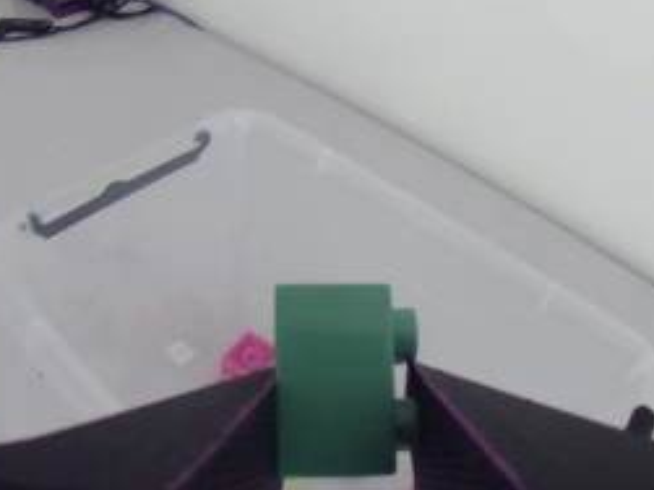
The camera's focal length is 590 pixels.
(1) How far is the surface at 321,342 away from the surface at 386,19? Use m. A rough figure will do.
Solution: The distance is about 0.60 m.
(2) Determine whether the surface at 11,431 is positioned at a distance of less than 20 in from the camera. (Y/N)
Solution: Y
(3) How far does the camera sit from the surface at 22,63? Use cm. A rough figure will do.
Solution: About 73 cm.
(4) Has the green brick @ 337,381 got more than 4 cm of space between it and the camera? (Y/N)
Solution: Y
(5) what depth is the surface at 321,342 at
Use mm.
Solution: I'd estimate 97 mm.
